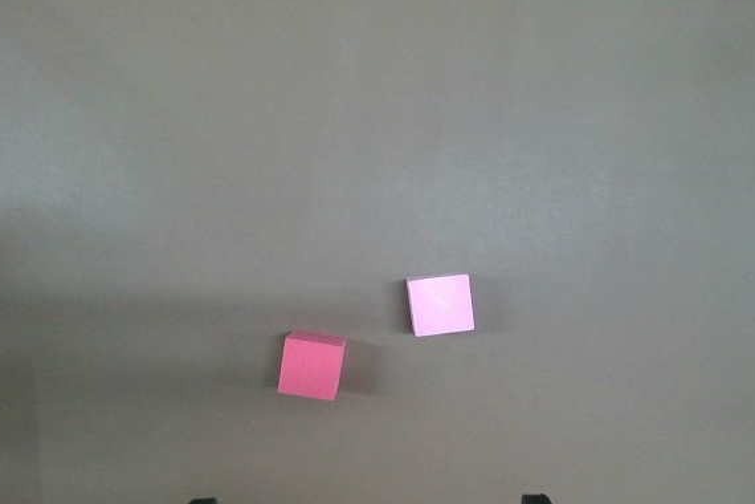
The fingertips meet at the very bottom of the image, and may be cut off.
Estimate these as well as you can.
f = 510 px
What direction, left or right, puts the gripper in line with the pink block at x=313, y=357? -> left
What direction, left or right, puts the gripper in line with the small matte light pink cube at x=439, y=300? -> right
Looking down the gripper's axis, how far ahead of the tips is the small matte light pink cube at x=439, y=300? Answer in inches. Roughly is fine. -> about 15 inches
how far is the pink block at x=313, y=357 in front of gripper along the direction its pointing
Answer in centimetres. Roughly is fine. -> about 37 centimetres
